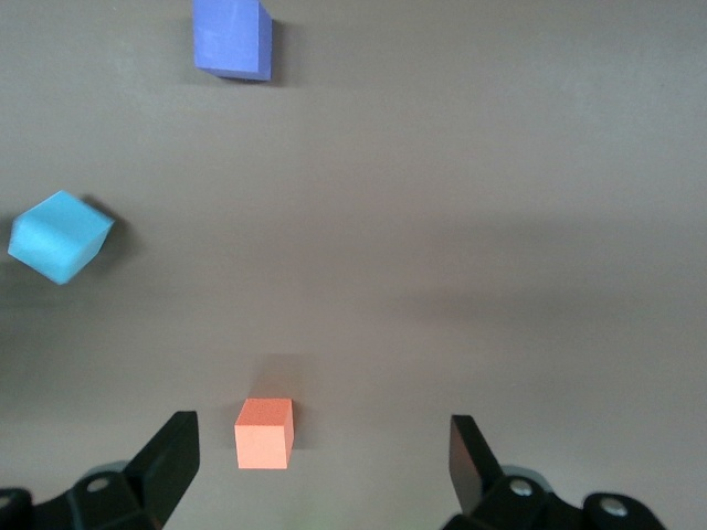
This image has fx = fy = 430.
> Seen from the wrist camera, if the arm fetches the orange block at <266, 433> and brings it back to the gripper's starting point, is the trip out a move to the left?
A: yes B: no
A
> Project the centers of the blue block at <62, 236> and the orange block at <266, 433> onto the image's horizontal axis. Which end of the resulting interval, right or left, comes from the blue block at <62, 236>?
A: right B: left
B
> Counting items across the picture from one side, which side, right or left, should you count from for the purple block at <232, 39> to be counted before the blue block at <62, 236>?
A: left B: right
B
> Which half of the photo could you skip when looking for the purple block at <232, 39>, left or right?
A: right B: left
A
